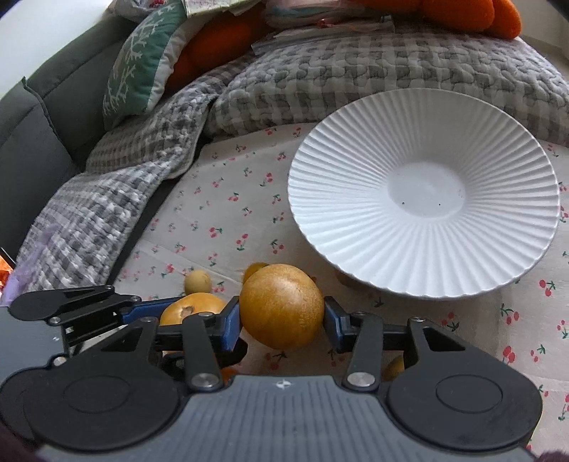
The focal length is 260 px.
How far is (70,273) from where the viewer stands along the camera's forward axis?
10.38 inches

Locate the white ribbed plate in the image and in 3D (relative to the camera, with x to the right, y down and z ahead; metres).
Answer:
[356, 149], at (0.064, -0.080, 0.215)

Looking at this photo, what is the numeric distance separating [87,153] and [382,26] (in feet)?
2.641

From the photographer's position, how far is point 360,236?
16.6cm

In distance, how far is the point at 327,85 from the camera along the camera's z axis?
0.264 m

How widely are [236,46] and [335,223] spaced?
487mm

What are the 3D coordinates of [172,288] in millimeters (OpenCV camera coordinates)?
(-110, 46, 244)

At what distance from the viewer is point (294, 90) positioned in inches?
11.09

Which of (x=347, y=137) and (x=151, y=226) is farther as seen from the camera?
(x=151, y=226)

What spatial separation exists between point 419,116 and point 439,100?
0.029 m

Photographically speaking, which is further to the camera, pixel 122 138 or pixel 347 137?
pixel 122 138

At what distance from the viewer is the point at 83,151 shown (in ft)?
1.939

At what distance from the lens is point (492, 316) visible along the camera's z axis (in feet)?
0.399

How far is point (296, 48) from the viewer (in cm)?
32.0

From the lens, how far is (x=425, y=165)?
197mm

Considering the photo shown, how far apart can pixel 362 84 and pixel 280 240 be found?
195 mm

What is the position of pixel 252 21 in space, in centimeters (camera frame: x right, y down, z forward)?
(-6.3, -46.5, 41.1)

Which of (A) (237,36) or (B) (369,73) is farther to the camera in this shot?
(A) (237,36)
